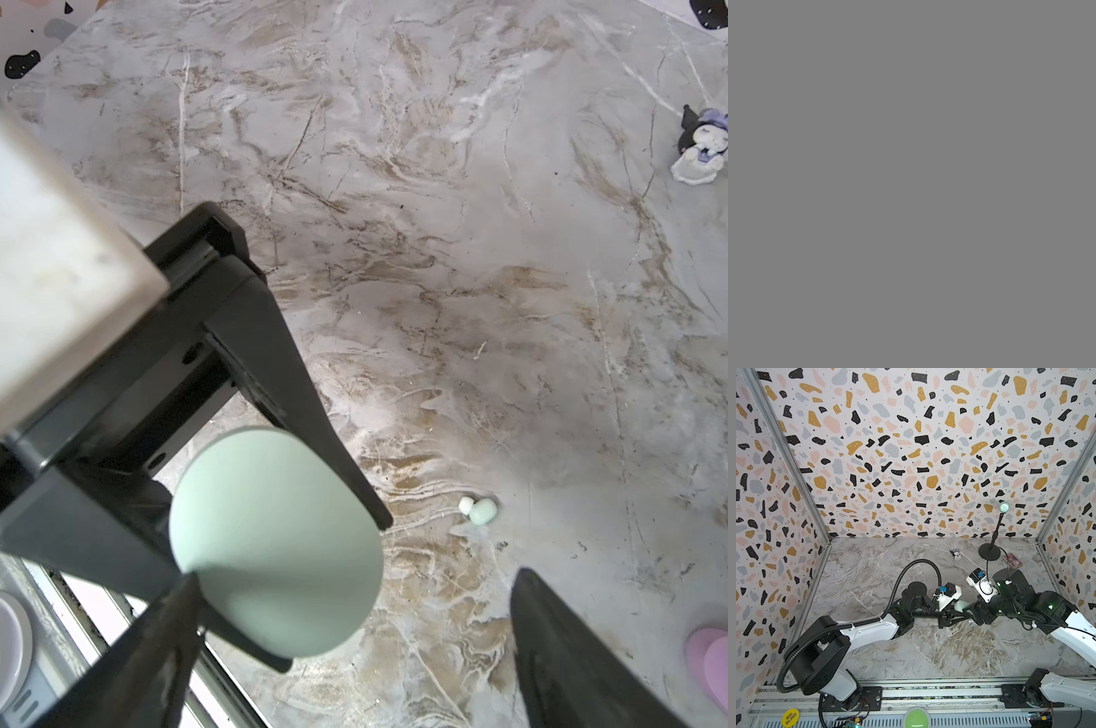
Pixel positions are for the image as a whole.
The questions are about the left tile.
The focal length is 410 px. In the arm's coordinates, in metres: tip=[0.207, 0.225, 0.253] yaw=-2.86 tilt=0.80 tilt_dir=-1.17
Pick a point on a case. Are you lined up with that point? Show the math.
Case: pixel (275, 547)
Where the gripper would land if lowered straight down: (356, 585)
Error right in the image ≈ -0.019 m
Error up in the image ≈ 0.009 m
Image right, in the arm's axes = (cos(yaw), sin(yaw)) = (cos(-2.86), sin(-2.86)) = (-0.961, -0.278)
Image up, in the arm's axes = (-sin(yaw), cos(yaw)) = (0.278, -0.961)
Move = error right · image right + error up · image up = -0.019 · (-0.961, -0.278) + 0.009 · (0.278, -0.961) = (0.021, -0.003) m
Goal = tip + move = (0.207, 0.225) + (0.021, -0.003) = (0.228, 0.222) m
Distance to move = √(0.021² + (-0.003)²) = 0.021 m
Lined up (within 0.02 m)? 0.021 ≥ 0.02, so no
